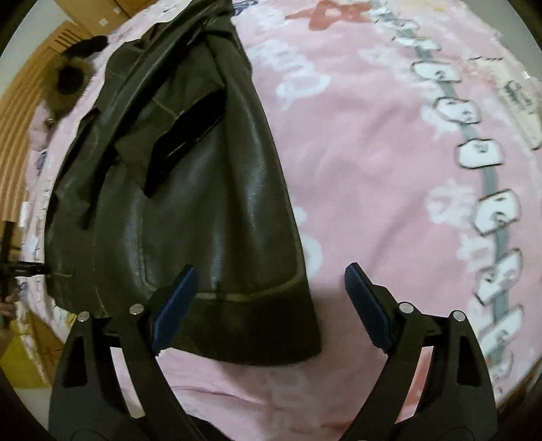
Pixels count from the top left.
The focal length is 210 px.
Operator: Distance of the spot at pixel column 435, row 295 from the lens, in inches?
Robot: It's roughly 4.1 inches from the lens.
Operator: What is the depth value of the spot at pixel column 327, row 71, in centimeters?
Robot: Its depth is about 18.9 centimeters.
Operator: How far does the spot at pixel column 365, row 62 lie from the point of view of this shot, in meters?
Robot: About 0.177 meters from the camera.
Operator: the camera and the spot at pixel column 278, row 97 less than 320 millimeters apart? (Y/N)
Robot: Y
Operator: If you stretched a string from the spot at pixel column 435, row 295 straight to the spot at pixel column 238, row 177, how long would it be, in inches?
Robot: My estimate is 6.9 inches.
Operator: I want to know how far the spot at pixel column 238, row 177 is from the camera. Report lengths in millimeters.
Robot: I'd say 160 millimeters.
